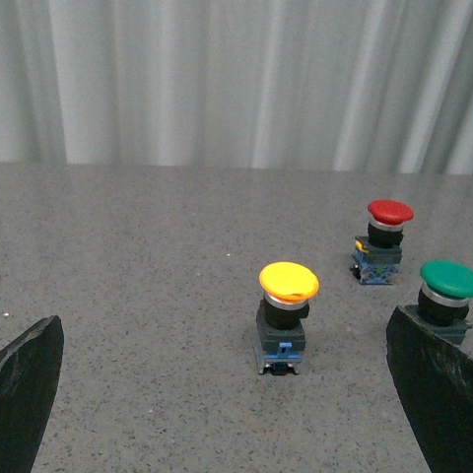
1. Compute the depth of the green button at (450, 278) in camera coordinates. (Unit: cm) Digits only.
26.1
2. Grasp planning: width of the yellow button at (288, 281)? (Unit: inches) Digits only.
1.5
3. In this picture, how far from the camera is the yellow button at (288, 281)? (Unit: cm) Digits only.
26.1
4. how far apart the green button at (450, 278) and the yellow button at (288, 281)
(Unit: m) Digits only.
0.110
